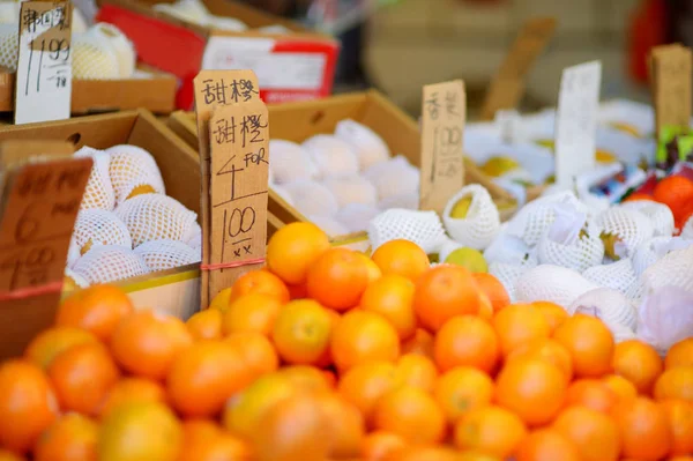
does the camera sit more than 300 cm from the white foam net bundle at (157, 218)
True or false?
false
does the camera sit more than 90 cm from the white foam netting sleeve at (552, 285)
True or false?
true
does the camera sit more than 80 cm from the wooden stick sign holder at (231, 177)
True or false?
true
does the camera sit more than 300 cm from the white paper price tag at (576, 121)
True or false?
false
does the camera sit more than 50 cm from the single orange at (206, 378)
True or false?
true
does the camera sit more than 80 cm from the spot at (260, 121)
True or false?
true
